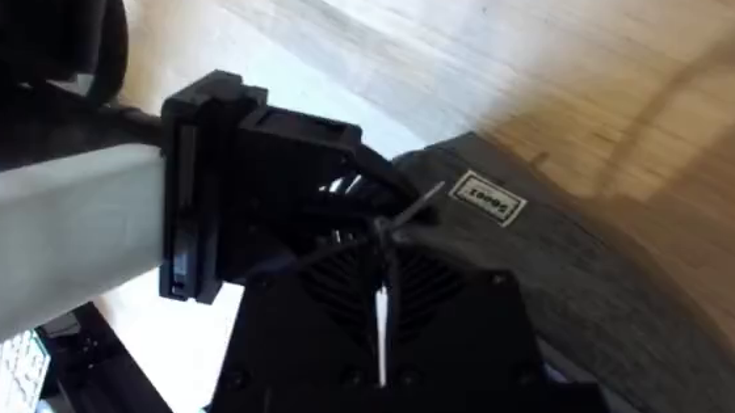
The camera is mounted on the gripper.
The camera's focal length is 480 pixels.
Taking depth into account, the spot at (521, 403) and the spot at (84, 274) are 17.2 centimeters apart.
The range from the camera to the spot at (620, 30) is 24.9 centimeters.
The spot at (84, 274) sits 19.2 centimeters from the camera.
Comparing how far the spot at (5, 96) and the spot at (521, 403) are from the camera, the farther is the spot at (5, 96).
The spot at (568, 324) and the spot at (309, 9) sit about 29.3 centimeters from each other.
